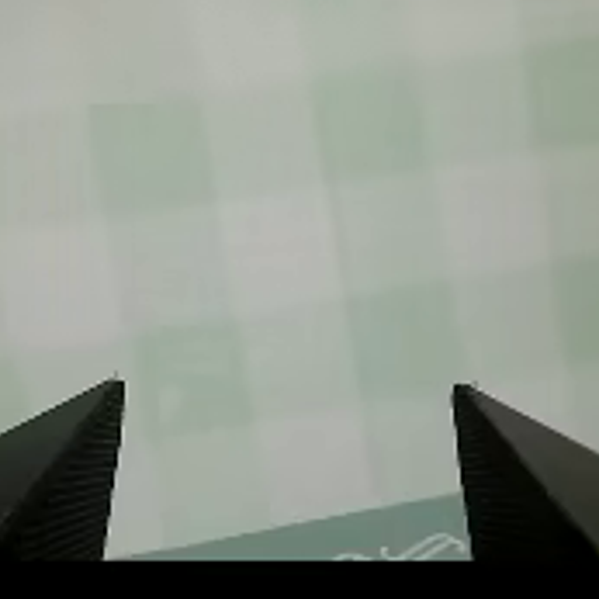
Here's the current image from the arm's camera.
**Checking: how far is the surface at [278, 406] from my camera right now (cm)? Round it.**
31

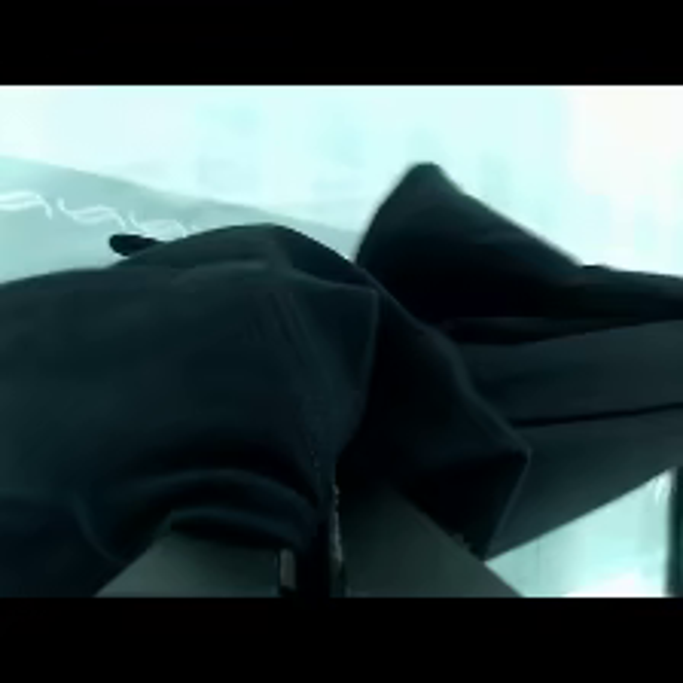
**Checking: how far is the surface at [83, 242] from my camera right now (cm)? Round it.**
30

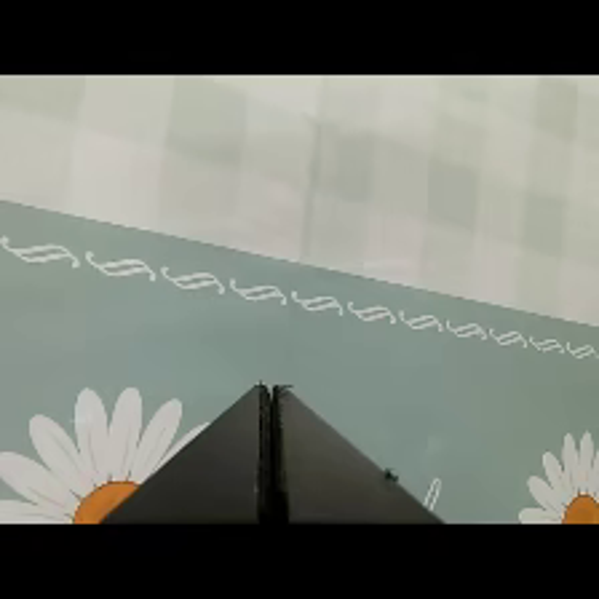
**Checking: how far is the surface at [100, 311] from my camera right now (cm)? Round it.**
28

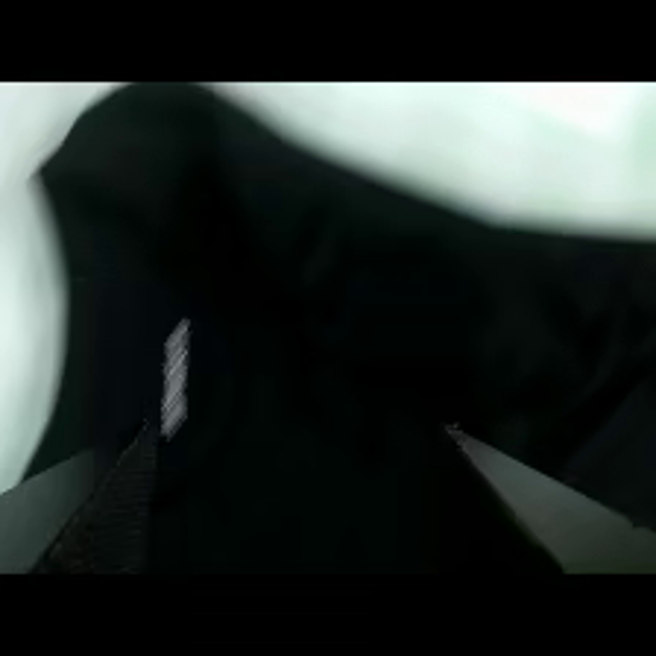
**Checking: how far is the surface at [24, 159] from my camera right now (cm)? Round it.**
26

